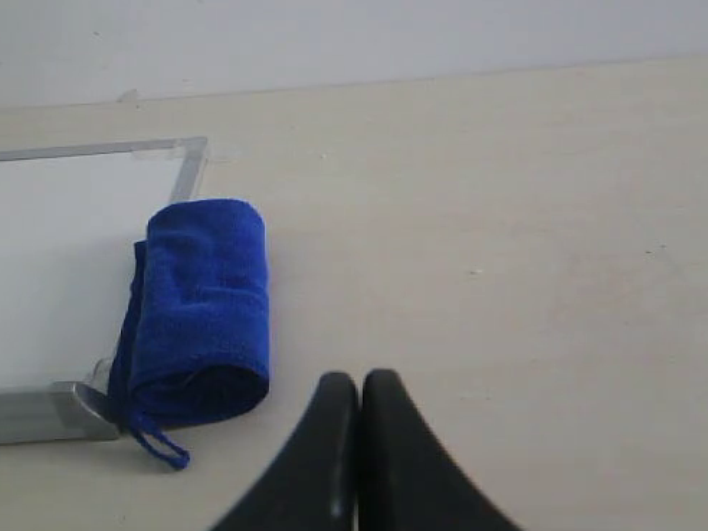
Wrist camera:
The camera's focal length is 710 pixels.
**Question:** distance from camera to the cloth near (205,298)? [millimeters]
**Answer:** 377 mm

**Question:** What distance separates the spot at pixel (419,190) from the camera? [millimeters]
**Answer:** 511 mm

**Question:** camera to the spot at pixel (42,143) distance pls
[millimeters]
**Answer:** 628 mm

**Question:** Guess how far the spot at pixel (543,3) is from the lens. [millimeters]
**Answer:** 621 mm

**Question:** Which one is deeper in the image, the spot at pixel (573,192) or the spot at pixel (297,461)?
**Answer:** The spot at pixel (573,192)

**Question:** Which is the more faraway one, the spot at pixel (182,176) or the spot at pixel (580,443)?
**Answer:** The spot at pixel (182,176)

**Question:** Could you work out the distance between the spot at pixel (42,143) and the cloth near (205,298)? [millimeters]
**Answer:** 341 mm

